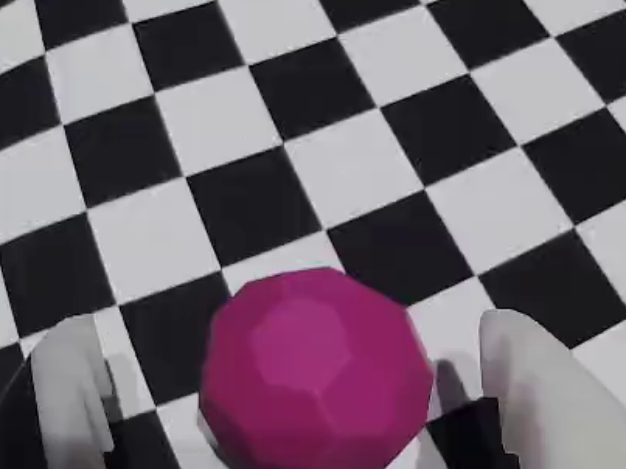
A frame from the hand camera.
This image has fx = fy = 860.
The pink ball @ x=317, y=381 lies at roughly 10.8 centimeters from the camera.
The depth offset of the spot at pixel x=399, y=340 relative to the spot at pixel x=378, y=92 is -5.1 centimeters.
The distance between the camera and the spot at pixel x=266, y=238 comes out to 15.4 centimeters.
